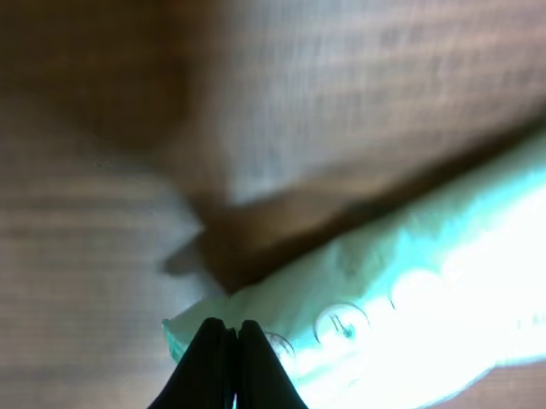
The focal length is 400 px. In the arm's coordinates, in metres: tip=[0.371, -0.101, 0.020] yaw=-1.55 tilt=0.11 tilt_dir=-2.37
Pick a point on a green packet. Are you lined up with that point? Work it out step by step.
Green packet: pixel (465, 288)
Where the gripper would land: (221, 263)
Offset right in the image ≈ 0.066 m
Offset up in the image ≈ 0.001 m
Image right, in the arm's axes = (cos(yaw), sin(yaw)) = (cos(-1.55), sin(-1.55)) = (0.021, -1.000)
Image up, in the arm's axes = (-sin(yaw), cos(yaw)) = (1.000, 0.021)
Move = offset right × image right + offset up × image up = 0.066 × (0.021, -1.000) + 0.001 × (1.000, 0.021) = (0.002, -0.066) m
New position = tip + move = (0.371, -0.101) + (0.002, -0.066) = (0.373, -0.167) m
Length of the move = √(0.002² + (-0.066)²) = 0.066 m
Lined up (within 0.02 m)? 0.066 ≥ 0.02, so no
